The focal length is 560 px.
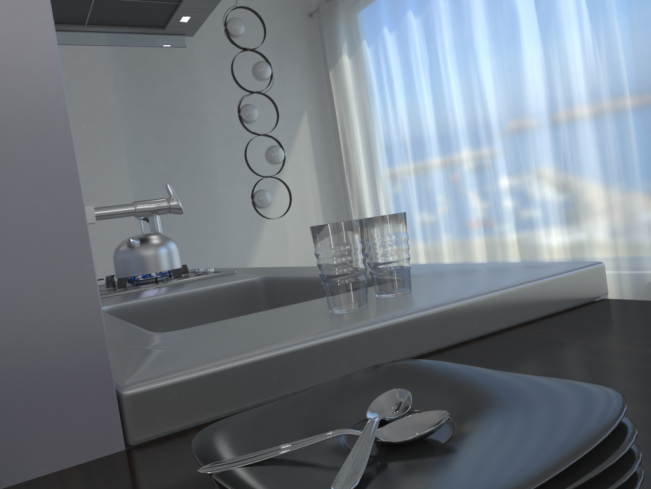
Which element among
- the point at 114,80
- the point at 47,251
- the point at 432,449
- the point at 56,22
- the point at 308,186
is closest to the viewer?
the point at 432,449

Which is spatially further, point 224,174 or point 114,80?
point 224,174

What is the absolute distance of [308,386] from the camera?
0.61 m

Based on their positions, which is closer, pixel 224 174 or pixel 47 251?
pixel 47 251

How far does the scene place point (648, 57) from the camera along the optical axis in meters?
2.81

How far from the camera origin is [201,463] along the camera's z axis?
337 millimetres

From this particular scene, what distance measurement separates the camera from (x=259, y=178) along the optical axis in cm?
521

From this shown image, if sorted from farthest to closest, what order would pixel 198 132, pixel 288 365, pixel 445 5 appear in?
pixel 198 132 > pixel 445 5 > pixel 288 365

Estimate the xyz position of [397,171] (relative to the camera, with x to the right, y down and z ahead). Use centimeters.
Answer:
(60, -61, 472)

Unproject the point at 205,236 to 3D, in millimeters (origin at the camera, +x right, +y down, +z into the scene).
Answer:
(-1048, -70, 4932)

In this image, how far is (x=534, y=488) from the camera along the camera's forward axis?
0.25 m

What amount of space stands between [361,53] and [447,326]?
15.1 feet

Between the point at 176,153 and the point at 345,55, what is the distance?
69.6 inches

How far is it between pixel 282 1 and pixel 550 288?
523cm

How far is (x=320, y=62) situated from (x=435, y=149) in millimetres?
1911

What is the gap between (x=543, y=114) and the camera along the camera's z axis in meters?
3.38

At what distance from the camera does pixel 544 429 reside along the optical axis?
12.4 inches

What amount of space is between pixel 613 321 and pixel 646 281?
2.71 metres

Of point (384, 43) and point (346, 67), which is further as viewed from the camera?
point (346, 67)

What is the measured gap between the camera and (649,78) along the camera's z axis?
2819 millimetres

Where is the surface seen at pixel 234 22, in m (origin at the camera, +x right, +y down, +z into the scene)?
(-0.70, -1.72, 4.37)

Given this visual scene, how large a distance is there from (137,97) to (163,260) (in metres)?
3.28

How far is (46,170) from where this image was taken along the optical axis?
492 millimetres
